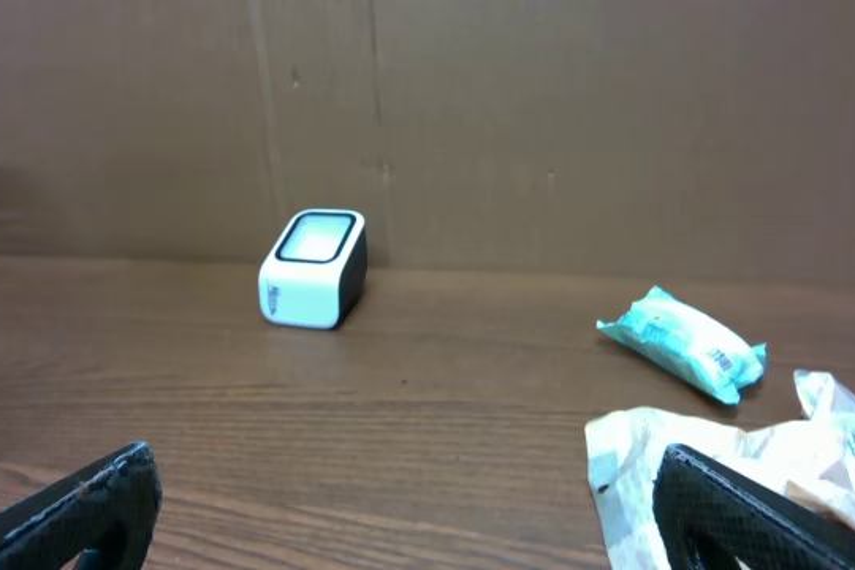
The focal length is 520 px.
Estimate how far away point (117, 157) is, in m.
0.699
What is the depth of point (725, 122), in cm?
51.8
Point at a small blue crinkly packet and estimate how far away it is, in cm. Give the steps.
Pixel: (684, 341)
Edges: (667, 370), (700, 312)
Size in the image = sqrt((700 - 667)^2 + (370 - 312)^2) = 67 px
Actual size ≈ 5.3 cm
Distance from the camera = focal length * actual size / size in the image = 520 * 5.3 / 67 = 41.1 cm
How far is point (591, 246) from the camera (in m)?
0.598
